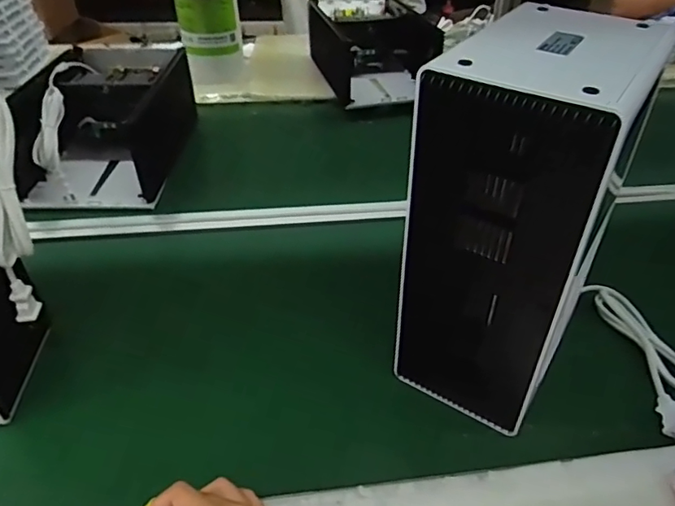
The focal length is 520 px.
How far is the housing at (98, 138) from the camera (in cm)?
88.4
